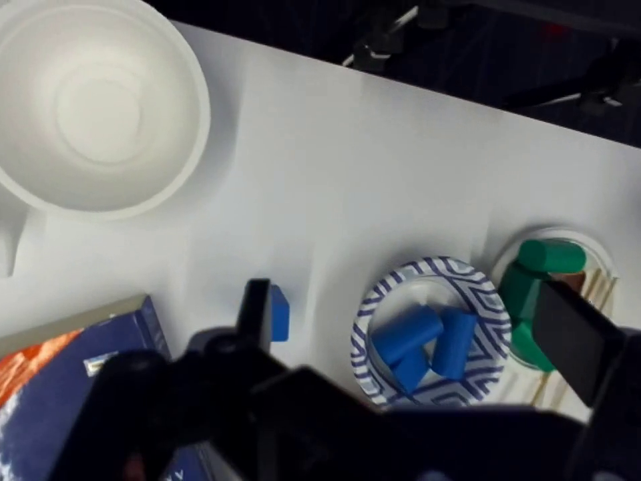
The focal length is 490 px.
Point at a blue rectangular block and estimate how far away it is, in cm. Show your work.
Pixel: (414, 329)
Edges: (377, 352), (437, 314)
Span in pixels = √((437 − 377)² + (352 − 314)²) = 71 px
Actual span ≈ 6.4 cm
Distance = focal length × actual span / span in pixels = 490 × 6.4 / 71 = 44.2 cm
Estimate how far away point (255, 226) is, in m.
0.426
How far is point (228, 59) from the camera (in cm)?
40.1
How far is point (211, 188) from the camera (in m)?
0.414
